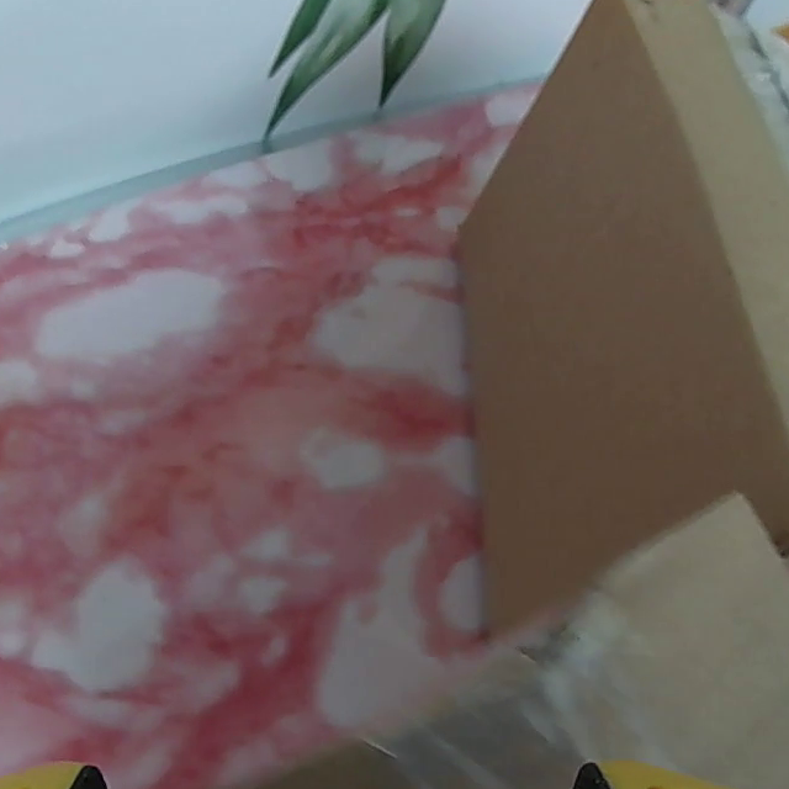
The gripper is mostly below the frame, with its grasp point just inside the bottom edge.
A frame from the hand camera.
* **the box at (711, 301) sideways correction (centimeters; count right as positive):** 11
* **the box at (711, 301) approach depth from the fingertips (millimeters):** 124
